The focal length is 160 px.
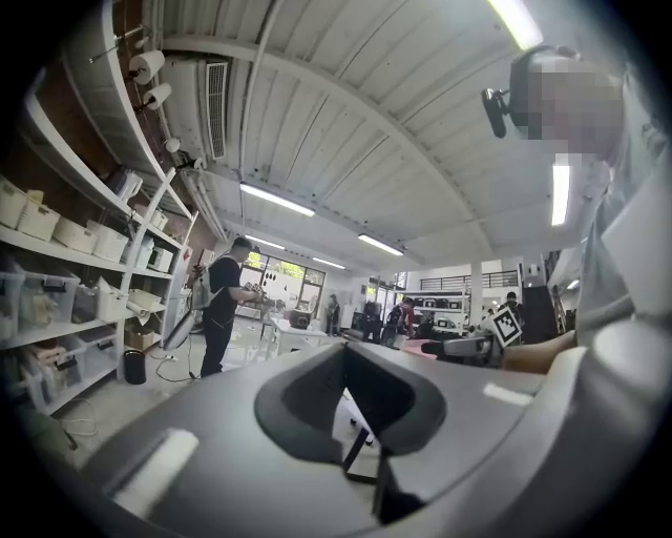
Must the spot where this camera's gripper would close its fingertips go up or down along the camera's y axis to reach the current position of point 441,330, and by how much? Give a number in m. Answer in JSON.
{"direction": "down", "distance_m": 1.395}

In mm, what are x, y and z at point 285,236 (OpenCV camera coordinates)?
(-1552, -817, 4326)

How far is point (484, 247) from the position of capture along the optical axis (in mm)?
2567

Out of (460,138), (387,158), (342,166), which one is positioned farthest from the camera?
(342,166)

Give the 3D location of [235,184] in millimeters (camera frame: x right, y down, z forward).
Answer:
(-1969, -1541, 2497)

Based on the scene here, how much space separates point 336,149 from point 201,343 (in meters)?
3.571

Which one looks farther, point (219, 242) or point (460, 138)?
point (219, 242)

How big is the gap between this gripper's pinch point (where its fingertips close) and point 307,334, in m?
1.892

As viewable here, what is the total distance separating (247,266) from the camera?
15.866ft

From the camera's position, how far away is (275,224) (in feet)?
12.890

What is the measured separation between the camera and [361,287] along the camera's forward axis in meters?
5.436

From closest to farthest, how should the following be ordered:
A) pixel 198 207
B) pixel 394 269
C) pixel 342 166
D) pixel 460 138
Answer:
pixel 460 138 < pixel 342 166 < pixel 198 207 < pixel 394 269

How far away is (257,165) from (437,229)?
3.362 meters

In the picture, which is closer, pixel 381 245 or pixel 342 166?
pixel 342 166

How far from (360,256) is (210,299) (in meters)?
4.444

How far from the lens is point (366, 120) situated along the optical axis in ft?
4.016

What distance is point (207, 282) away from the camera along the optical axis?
1.138m

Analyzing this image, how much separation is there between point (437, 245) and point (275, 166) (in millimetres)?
3642

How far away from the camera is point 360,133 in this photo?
139.4 centimetres

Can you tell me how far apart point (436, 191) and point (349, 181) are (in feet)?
4.131

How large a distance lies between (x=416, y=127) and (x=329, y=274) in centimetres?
450.3

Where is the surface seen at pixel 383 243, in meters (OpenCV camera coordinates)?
(0.882, -0.451, 3.101)

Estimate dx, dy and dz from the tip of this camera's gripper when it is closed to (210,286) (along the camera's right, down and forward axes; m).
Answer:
(-1.125, 0.126, 1.035)

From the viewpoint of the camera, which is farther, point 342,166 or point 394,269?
point 394,269

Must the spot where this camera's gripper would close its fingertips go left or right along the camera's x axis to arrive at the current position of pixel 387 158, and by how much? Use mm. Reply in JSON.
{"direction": "right", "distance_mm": 560}

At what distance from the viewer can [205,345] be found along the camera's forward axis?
2.012 m

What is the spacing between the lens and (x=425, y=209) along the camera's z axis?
234.9 centimetres
